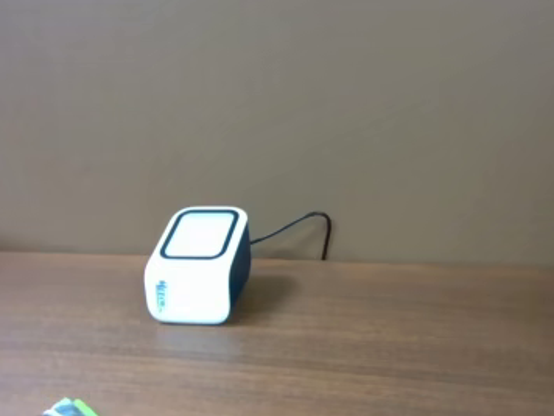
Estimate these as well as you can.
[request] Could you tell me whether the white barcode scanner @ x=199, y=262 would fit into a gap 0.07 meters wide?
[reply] no
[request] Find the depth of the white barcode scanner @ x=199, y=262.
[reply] 50.1 centimeters
